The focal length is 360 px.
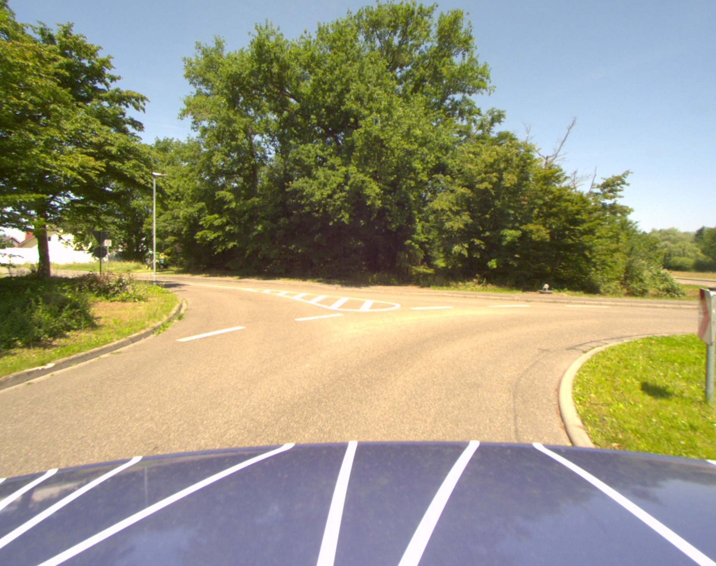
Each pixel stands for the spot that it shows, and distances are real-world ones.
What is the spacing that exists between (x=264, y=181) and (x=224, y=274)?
8170 millimetres

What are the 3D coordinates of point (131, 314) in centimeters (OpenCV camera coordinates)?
(-613, 82, 972)

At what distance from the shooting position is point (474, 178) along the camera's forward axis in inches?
736

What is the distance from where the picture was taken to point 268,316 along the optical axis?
10.4 m

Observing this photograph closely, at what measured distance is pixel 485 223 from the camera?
1874 centimetres

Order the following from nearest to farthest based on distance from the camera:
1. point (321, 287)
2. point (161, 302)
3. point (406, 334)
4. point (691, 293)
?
point (406, 334) → point (161, 302) → point (321, 287) → point (691, 293)

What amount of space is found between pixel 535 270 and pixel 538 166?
5.14 metres

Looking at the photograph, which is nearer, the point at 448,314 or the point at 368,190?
the point at 448,314

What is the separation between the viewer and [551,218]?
17.0 meters

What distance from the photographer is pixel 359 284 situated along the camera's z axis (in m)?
22.5

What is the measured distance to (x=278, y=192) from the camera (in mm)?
24222

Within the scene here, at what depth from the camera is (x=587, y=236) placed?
1664 cm

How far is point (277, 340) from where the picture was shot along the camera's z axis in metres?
7.40

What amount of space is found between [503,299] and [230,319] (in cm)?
1139

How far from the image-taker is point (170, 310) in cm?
1065

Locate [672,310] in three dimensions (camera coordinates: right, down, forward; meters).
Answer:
(11.43, 0.95, 13.28)

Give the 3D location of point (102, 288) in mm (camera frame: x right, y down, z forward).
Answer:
(-7757, 149, 10859)

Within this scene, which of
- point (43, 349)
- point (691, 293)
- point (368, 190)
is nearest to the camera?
point (43, 349)

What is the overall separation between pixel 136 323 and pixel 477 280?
1642cm

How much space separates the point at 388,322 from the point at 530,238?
42.6 feet

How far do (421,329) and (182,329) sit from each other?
578 centimetres

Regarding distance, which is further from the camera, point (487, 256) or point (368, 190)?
point (487, 256)

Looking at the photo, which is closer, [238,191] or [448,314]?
[448,314]
